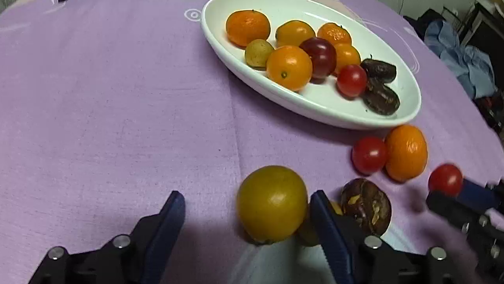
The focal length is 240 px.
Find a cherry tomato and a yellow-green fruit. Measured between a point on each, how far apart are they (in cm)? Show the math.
Cherry tomato: pixel (369, 154), depth ≈ 15.8 cm
Yellow-green fruit: pixel (271, 202), depth ≈ 11.0 cm
Difference in the image plane ≈ 7.9 cm
Depth difference = 15.8 − 11.0 = 4.8 cm
Total distance = √(difference in the image plane² + depth difference²) = √(7.9² + 4.8²) = 9.2 cm
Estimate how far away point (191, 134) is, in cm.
15.8
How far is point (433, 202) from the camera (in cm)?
12.6
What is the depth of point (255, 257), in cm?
11.9
